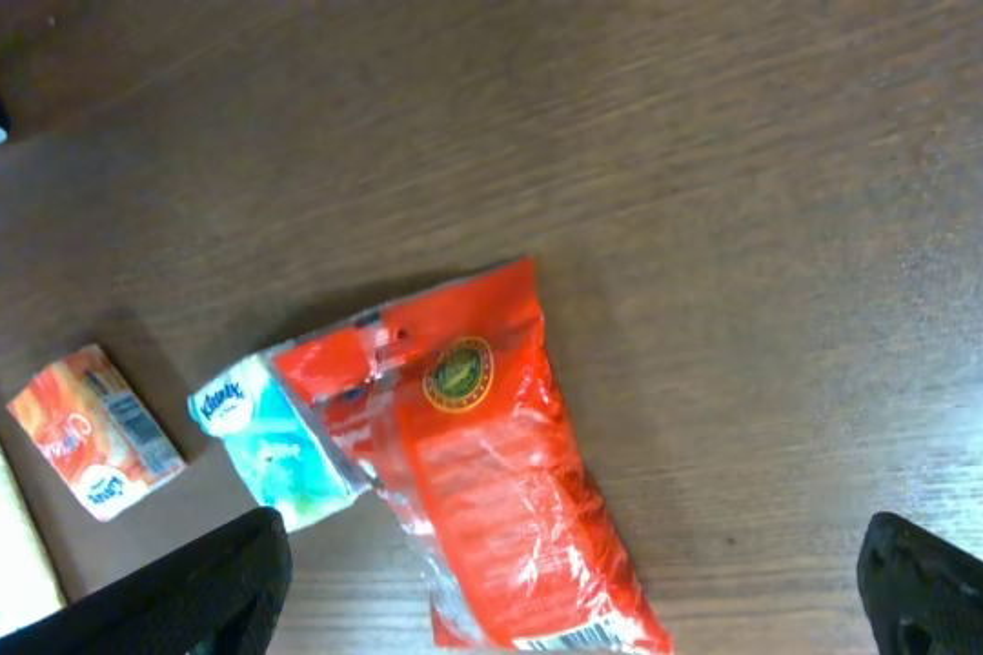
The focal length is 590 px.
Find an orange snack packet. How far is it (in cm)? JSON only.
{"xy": [86, 419], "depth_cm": 27.9}
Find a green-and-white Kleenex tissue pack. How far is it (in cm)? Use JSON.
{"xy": [299, 475], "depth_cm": 24.1}
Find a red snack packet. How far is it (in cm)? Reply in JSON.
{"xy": [425, 381], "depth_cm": 21.6}
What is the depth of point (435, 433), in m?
0.209
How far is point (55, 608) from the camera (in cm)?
37.2
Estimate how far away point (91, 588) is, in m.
0.361
